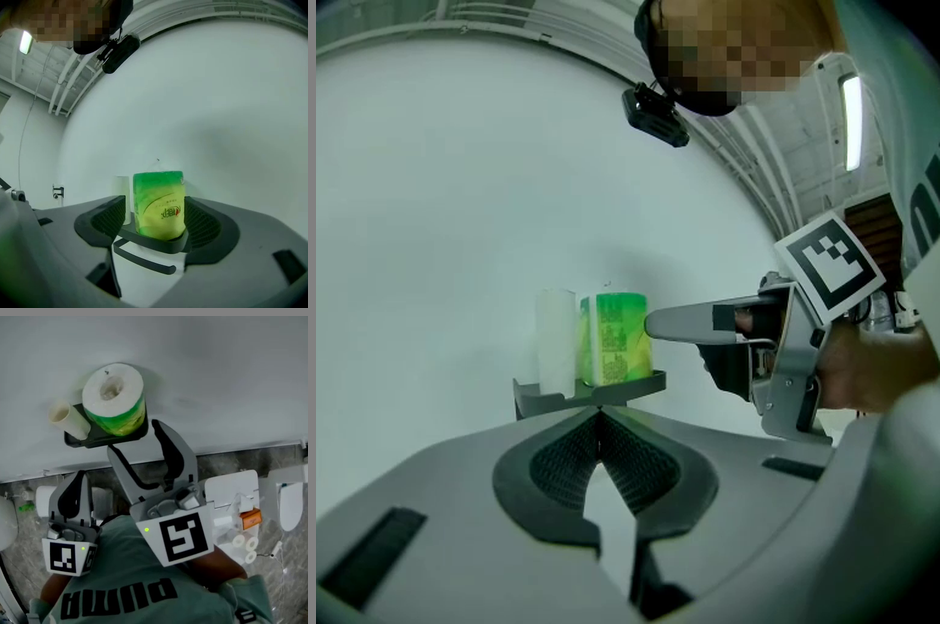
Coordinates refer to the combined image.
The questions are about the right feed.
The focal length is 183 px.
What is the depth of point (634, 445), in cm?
7.2
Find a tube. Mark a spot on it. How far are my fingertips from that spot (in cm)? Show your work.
Where the fingertips would meet: at (614, 398), depth ≈ 11.0 cm
Tube: at (558, 341), depth ≈ 16.1 cm
Ahead = object depth - fingertip depth = 16.1 - 11.0 = 5.1 cm
Right of the fingertips ≈ -4.7 cm
Down from the fingertips ≈ -2.8 cm
Total distance = √(ahead² + right² + down²) = √(5.1² + (-4.7)² + (-2.8)²) = 7.5 cm
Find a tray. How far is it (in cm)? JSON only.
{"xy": [627, 388], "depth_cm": 17.1}
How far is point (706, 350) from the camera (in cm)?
16.3
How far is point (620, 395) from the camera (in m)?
0.165
